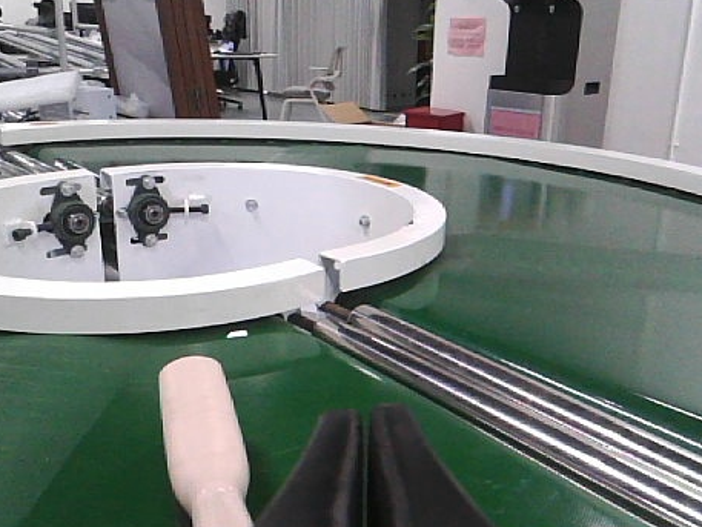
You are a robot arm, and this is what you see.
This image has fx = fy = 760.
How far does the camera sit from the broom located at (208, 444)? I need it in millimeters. About 372 mm
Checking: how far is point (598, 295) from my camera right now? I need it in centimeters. About 76.7 cm
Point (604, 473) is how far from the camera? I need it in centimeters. About 46.0 cm
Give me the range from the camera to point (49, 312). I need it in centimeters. About 62.1 cm
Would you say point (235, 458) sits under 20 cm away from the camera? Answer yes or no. No
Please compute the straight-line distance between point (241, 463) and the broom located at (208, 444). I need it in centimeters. About 2.3 cm
